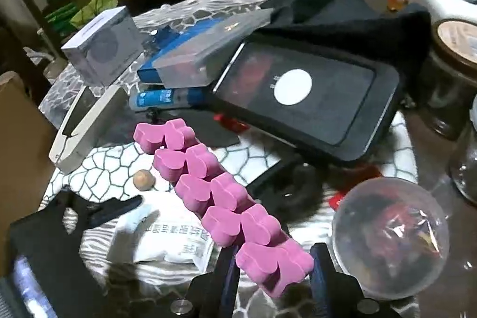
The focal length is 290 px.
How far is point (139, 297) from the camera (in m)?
0.248
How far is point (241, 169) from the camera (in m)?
0.303
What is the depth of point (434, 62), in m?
0.242
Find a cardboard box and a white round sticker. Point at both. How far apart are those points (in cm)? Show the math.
Cardboard box: at (110, 42), depth ≈ 40.9 cm
White round sticker: at (293, 87), depth ≈ 25.8 cm
Offset in the image plane ≈ 33.6 cm
Depth offset = 40.9 - 25.8 = 15.1 cm
Distance = sqrt(offset in the image plane^2 + depth offset^2) = sqrt(33.6^2 + 15.1^2) = 36.8 cm
